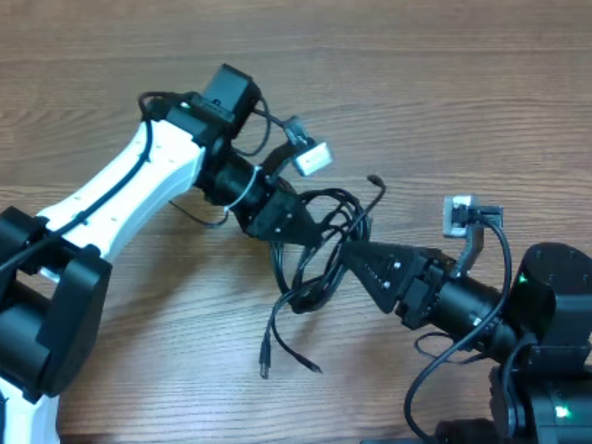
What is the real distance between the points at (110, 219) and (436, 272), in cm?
29.6
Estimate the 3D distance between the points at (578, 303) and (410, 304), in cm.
15.5
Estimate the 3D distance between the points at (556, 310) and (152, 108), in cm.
37.5
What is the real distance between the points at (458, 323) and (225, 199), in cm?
26.3
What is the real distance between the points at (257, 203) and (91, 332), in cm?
27.4
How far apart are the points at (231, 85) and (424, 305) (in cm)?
29.1
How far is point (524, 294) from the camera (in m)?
0.544
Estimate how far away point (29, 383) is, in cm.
49.6
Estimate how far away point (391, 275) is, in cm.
69.7
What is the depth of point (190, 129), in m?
0.613
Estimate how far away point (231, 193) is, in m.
0.717
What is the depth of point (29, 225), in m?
0.483
